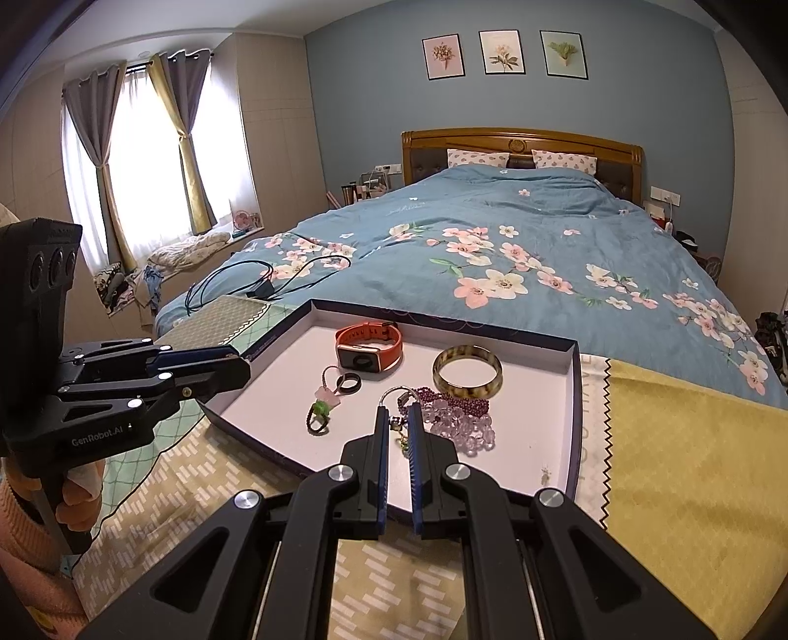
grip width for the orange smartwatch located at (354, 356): 61 millimetres
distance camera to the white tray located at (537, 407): 222 millimetres
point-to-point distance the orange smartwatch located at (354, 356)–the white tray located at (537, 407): 166 millimetres
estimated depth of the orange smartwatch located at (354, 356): 275 millimetres
